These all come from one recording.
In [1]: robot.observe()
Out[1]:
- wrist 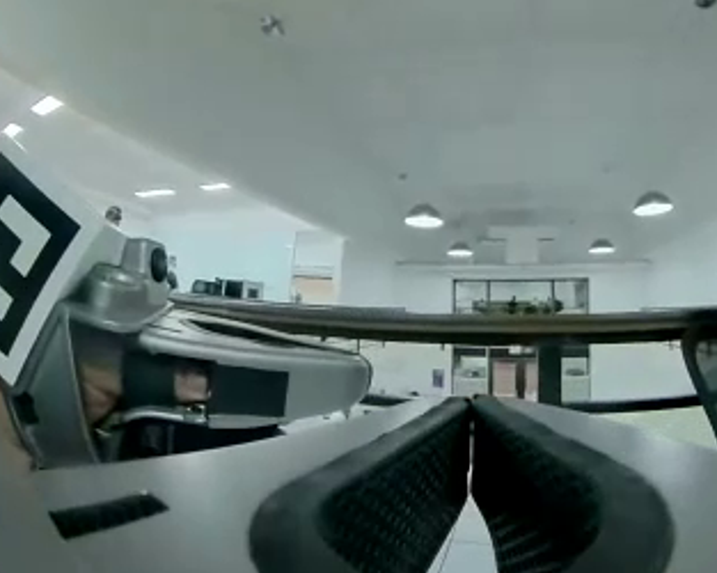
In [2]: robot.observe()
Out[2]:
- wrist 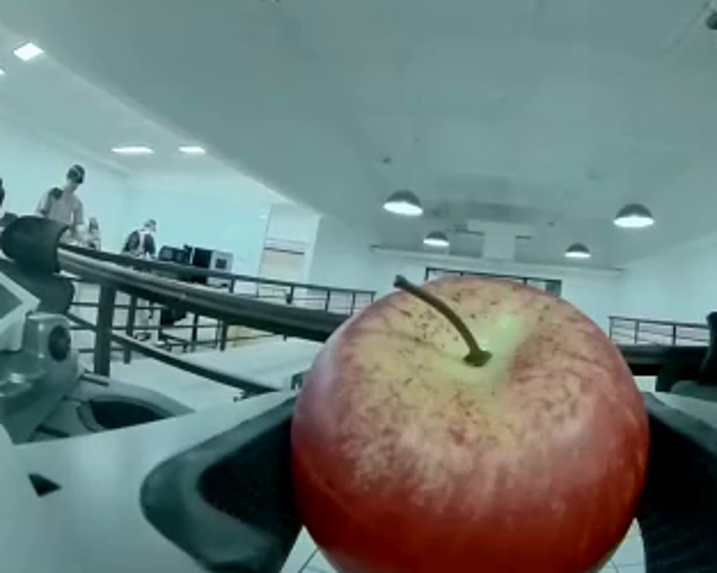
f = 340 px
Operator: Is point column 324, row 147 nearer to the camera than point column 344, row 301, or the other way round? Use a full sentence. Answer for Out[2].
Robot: Between point column 344, row 301 and point column 324, row 147, the one that comes first in depth is point column 324, row 147.
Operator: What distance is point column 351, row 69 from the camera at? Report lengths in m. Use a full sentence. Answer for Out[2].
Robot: The image puts point column 351, row 69 at a depth of 3.53m.
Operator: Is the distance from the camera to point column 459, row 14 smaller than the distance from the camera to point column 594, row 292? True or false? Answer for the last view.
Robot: True
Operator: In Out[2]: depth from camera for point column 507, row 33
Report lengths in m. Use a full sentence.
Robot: Seen from the camera, point column 507, row 33 lies at a depth of 2.39m.
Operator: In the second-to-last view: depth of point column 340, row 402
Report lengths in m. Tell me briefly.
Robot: Point column 340, row 402 lies at roughly 0.16m from the camera.
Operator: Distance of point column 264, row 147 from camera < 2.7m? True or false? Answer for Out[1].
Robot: False
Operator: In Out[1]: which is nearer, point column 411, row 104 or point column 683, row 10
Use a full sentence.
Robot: Checking point column 411, row 104 against point column 683, row 10, the one with less depth is point column 683, row 10.
